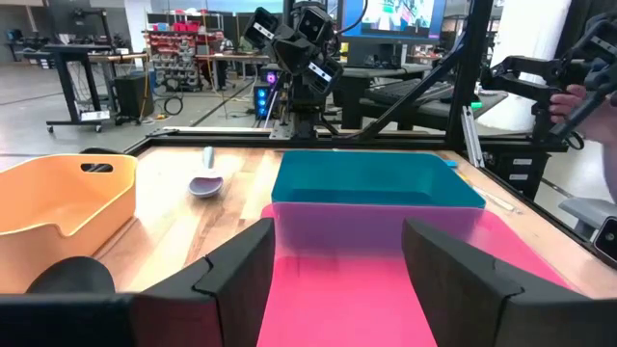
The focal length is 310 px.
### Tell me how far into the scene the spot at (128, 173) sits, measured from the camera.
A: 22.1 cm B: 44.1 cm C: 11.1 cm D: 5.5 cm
B

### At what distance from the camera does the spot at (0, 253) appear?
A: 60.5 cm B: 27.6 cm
B

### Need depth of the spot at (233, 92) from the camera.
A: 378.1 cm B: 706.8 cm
A

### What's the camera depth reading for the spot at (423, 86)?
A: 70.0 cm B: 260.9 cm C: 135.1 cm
A

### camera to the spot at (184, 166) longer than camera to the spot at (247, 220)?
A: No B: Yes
B

